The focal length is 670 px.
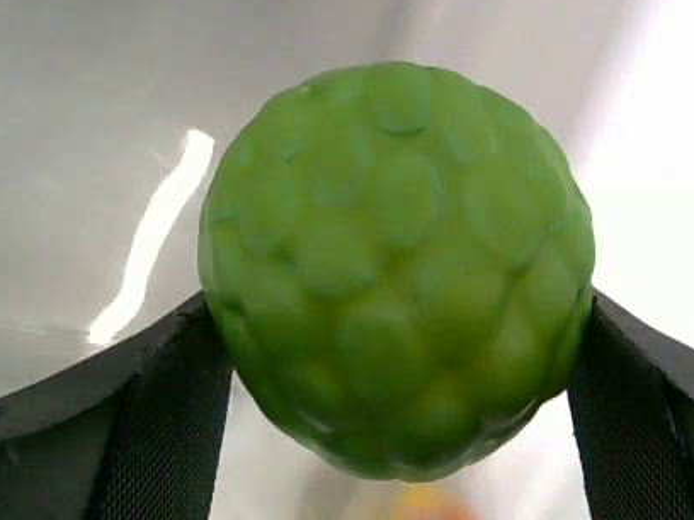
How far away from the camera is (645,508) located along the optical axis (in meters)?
0.096

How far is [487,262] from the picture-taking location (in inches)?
3.90

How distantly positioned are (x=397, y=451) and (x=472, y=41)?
24.6cm

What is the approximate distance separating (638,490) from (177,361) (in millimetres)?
74

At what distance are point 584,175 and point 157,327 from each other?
1.059 ft

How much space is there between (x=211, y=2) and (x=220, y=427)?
0.169 m

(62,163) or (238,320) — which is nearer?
(238,320)

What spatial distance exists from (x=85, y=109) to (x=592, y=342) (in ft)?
0.638

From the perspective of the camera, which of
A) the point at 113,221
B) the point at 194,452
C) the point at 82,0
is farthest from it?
the point at 113,221

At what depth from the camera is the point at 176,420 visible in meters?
0.109

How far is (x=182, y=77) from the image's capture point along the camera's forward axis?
0.250 metres

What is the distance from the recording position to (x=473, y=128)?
0.103m

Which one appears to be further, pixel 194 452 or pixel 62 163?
pixel 62 163

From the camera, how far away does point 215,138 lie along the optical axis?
0.267m

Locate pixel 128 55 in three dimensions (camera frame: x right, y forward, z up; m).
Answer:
(-0.077, 0.238, 0.073)

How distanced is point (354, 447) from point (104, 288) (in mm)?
190

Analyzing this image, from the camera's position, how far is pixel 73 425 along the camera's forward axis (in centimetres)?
7.9

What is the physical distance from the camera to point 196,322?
121 mm

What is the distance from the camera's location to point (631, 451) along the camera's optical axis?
10.2 cm

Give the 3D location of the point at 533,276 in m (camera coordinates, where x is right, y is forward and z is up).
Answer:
(0.030, 0.104, -0.003)

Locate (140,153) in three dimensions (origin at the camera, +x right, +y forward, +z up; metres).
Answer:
(-0.077, 0.255, 0.040)

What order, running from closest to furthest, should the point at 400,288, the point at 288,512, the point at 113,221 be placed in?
the point at 400,288, the point at 113,221, the point at 288,512

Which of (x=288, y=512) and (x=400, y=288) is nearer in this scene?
(x=400, y=288)
